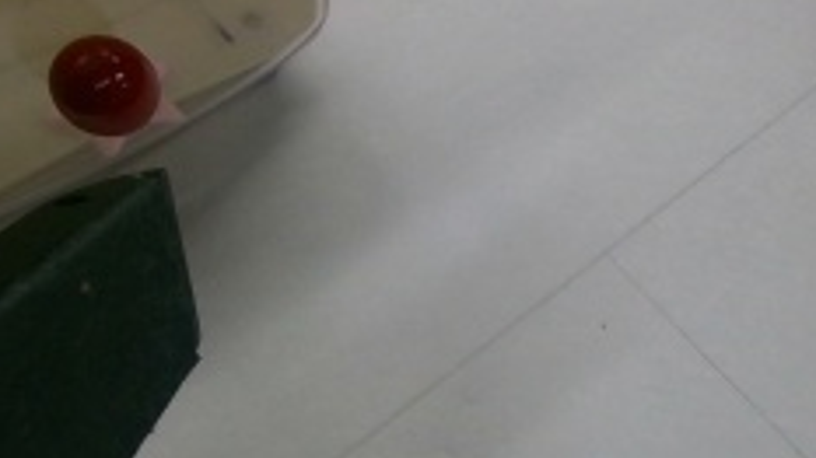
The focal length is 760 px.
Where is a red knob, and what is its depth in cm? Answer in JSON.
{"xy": [103, 78], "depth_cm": 13.0}
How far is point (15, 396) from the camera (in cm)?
6.1
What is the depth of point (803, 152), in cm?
23.2
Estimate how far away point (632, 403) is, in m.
0.183
